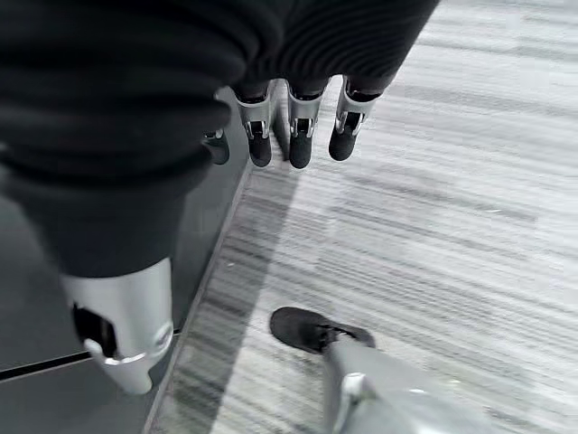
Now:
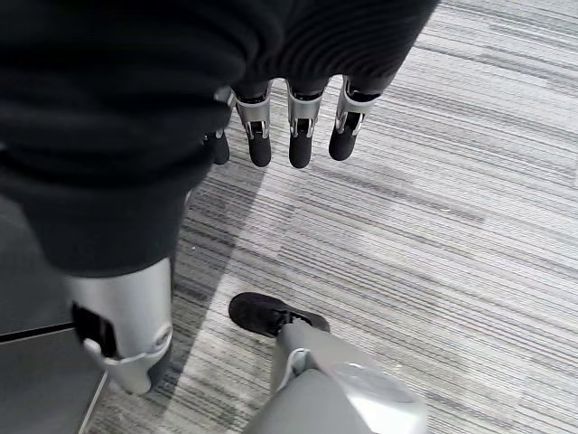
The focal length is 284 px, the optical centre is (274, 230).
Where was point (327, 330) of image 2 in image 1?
[373, 345]
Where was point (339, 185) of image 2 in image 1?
[374, 192]
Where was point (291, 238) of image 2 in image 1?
[328, 249]
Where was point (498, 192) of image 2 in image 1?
[550, 187]
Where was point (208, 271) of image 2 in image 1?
[246, 287]
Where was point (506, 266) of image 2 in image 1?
[567, 267]
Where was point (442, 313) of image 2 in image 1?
[499, 322]
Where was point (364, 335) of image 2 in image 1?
[414, 349]
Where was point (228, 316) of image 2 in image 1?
[269, 332]
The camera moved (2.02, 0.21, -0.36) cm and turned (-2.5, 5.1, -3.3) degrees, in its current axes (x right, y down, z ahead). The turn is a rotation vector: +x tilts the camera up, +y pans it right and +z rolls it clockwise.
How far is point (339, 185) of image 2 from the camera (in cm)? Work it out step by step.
Same point in image 1: (374, 192)
Lens distortion: small
Corrected for the turn = (374, 192) rotated by (2.5, -5.1, 3.3) degrees = (349, 186)
Disparity in x = 349 − 339 = 10 px
Pixels from centre = 349 − 274 = 75 px
Depth = (focal length × move right − pixels from centre × move ahead) ÷ disparity = (284 × 2.02 − 75 × (-0.36)) ÷ 10 = (573.68 − (-27)) ÷ 10 = 600.68 ÷ 10 = 60.1 cm
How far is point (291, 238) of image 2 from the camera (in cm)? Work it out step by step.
Same point in image 1: (328, 249)
Lens distortion: small
Corrected for the turn = (328, 249) rotated by (2.5, -5.1, 3.3) degrees = (301, 239)
Disparity in x = 301 − 291 = 10 px
Pixels from centre = 301 − 274 = 27 px
Depth = (focal length × move right − pixels from centre × move ahead) ÷ disparity = (284 × 2.02 − 27 × (-0.36)) ÷ 10 = (573.68 − (-9.72)) ÷ 10 = 583.4 ÷ 10 = 58.3 cm
